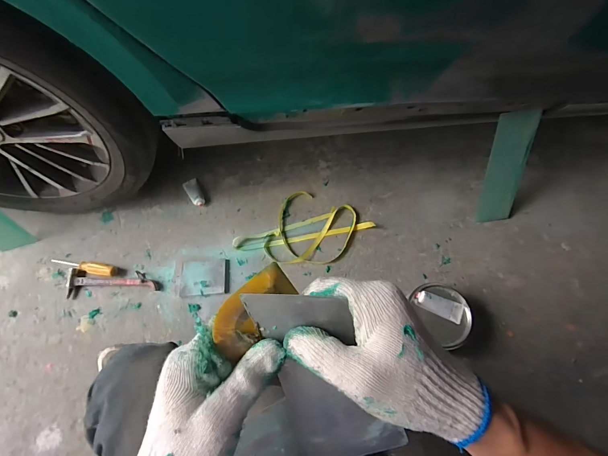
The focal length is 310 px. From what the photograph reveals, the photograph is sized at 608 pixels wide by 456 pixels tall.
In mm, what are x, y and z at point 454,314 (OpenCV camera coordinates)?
(339, 195, 711)

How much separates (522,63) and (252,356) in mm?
728

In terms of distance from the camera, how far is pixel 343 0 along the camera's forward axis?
1.542 ft

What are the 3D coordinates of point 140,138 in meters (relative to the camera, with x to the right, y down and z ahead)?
(-0.369, -0.203, 0.712)

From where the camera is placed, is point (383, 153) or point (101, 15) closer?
point (101, 15)

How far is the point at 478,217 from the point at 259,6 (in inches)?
30.33

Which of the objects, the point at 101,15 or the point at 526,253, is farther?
the point at 526,253

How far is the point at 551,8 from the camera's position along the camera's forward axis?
50.8cm

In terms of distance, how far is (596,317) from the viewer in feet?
2.52

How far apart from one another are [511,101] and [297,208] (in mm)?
576

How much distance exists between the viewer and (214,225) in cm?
91.4

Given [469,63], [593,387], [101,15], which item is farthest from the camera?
[593,387]

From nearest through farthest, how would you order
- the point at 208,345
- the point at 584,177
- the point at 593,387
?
1. the point at 208,345
2. the point at 593,387
3. the point at 584,177

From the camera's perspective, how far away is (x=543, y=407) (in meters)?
0.72

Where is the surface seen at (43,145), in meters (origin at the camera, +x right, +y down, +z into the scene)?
(-0.581, -0.184, 0.702)

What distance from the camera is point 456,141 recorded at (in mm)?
941

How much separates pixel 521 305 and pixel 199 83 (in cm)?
90.9

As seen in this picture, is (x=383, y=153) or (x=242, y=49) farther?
(x=383, y=153)

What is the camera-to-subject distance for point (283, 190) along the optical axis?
955mm

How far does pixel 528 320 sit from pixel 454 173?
443 millimetres

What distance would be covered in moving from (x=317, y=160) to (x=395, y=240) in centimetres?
35.5

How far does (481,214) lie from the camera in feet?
2.93

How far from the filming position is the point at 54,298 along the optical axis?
82.0cm
